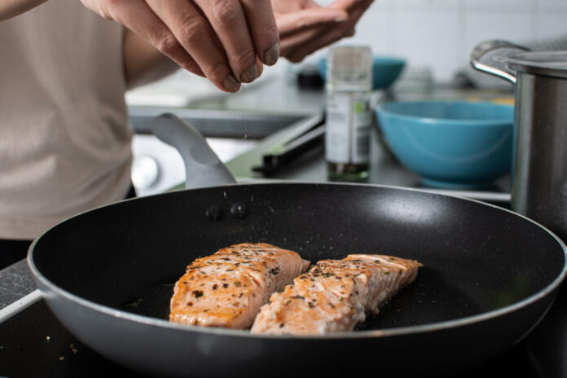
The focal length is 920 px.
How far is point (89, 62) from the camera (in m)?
0.83
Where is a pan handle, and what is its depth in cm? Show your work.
Location: (192, 152)
Opposite edges: (160, 116), (221, 184)
Apparent size = sqrt((221 - 160)**2 + (184 - 116)**2) = 91 px
True size ~ 7.1 cm
Depth = focal length * true size / apparent size = 920 * 7.1 / 91 = 71.8 cm
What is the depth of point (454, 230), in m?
0.66
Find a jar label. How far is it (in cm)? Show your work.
Location: (348, 128)
Opposite edges: (347, 163), (349, 93)
Apparent size = sqrt((349 - 347)**2 + (163 - 93)**2) = 70 px
True size ~ 6.3 cm
Depth = focal length * true size / apparent size = 920 * 6.3 / 70 = 82.8 cm
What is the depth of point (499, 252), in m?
0.62
